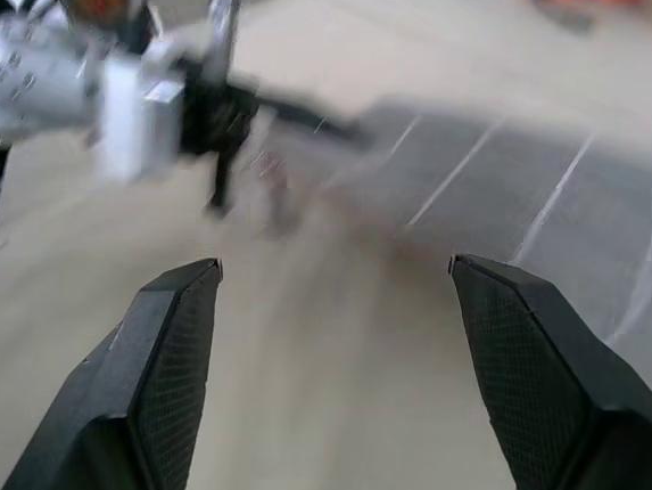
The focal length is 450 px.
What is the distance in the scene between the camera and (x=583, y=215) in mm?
213

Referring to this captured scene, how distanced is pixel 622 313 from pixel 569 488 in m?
0.131

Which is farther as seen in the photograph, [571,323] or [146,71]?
[146,71]

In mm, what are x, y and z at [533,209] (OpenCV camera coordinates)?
(103, -18, 223)

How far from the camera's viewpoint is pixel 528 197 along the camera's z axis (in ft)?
0.755

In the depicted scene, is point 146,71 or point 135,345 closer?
point 135,345

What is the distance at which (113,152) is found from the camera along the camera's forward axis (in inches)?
7.95

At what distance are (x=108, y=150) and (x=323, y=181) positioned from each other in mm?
123

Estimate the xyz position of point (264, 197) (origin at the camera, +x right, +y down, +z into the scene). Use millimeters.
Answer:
(-38, -29, 279)

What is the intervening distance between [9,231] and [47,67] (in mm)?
178

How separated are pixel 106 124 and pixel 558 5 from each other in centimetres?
47.9

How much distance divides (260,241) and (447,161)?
0.396ft

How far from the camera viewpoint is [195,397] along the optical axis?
76 mm

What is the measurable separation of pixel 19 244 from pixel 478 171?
1.021 feet

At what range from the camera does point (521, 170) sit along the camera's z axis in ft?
0.818

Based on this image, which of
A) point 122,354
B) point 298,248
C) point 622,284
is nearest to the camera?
point 122,354

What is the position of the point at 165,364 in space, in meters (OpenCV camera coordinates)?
(-0.023, 0.017, 0.065)

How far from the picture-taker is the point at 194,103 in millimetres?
217

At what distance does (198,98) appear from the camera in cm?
21.7

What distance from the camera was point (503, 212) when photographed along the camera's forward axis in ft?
0.737

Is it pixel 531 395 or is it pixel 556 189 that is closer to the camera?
pixel 531 395

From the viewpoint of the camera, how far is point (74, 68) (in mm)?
203

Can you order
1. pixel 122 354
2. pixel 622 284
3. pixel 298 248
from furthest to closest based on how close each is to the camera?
1. pixel 298 248
2. pixel 622 284
3. pixel 122 354
